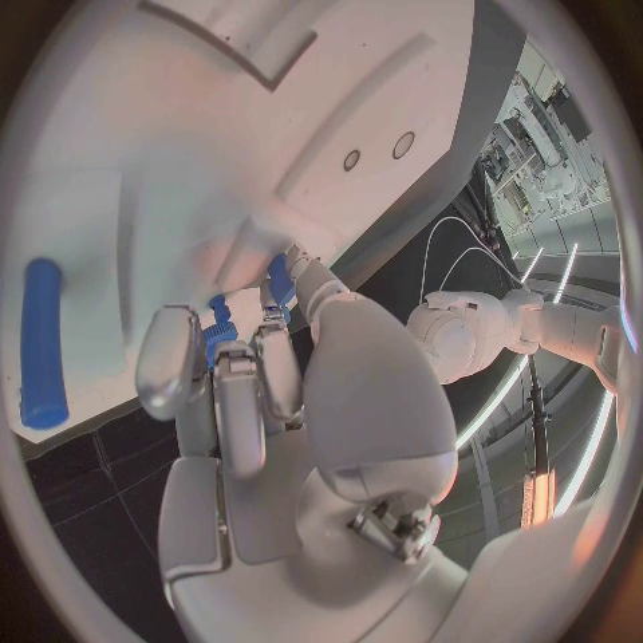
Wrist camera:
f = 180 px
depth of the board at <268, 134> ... 0.058 metres
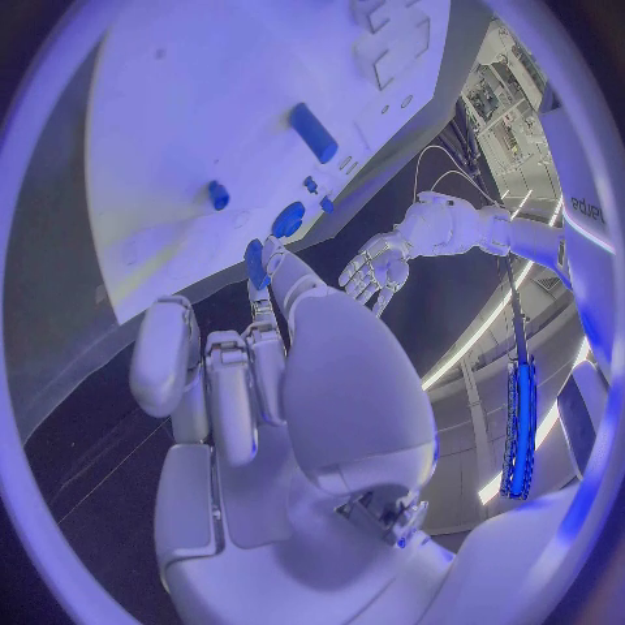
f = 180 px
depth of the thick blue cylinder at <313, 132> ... 0.090 metres
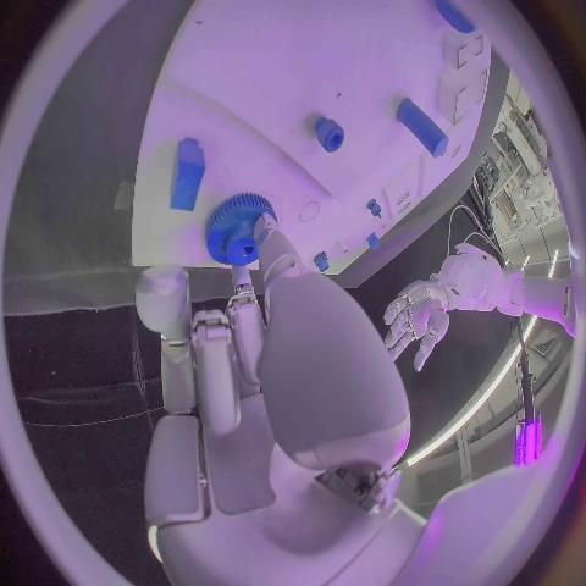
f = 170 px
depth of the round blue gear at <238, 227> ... 0.114 metres
